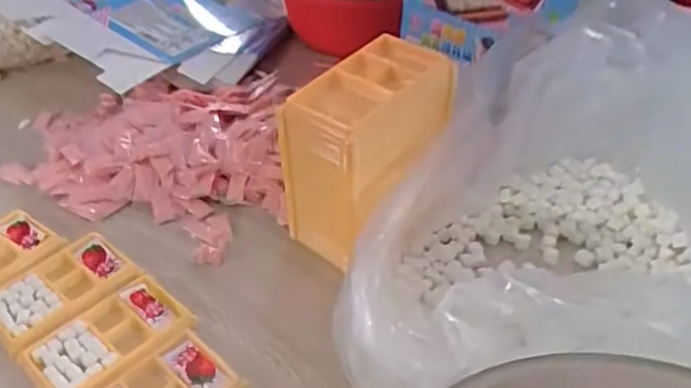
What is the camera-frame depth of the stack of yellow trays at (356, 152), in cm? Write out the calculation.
Edge pixels: (420, 45), (289, 235)
True size across the view ≈ 20.6 cm
Size in pixels = √((420 - 289)² + (235 - 45)²) = 231 px
Focal length ≈ 590 px
Distance from the camera = focal length × true size / size in pixels = 590 × 20.6 / 231 = 52.6 cm
